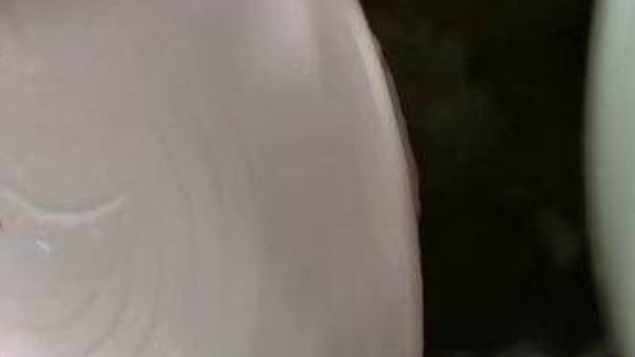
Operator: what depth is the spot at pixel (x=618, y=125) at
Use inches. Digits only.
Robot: 3.1
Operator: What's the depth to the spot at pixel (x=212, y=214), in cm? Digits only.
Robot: 10.4
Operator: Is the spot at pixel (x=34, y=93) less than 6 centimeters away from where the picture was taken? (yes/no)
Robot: No
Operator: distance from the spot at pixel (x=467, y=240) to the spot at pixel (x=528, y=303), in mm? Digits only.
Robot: 13
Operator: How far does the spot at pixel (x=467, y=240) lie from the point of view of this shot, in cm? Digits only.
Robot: 9.1
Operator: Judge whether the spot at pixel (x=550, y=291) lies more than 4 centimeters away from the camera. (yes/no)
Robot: Yes
